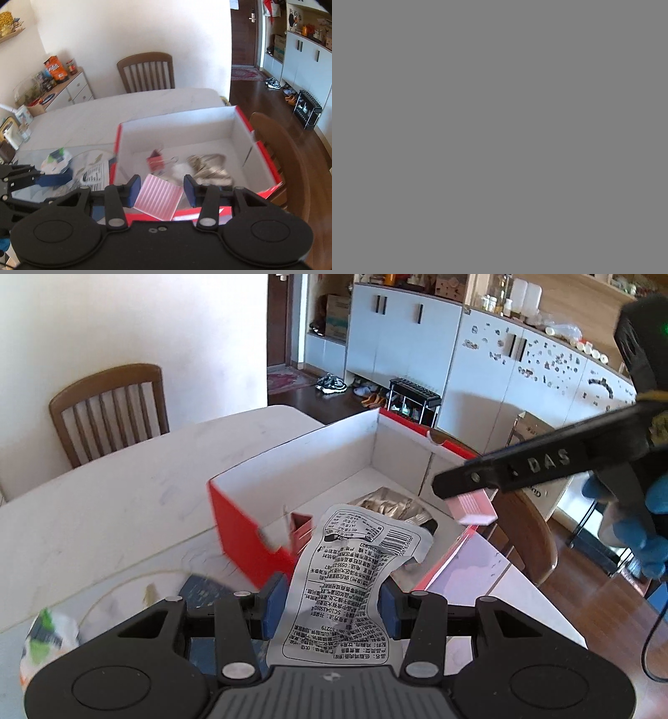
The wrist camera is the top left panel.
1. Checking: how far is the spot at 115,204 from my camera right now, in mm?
Roughly 69 millimeters from the viewpoint.
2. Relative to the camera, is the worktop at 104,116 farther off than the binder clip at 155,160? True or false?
True.
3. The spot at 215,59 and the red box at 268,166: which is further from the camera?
The spot at 215,59 is more distant.
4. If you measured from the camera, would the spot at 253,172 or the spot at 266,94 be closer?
It looks like the spot at 253,172 is nearer.
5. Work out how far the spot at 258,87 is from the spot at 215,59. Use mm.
That's roughly 1291 millimeters.
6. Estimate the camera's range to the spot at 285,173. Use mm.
About 307 millimeters from the camera.
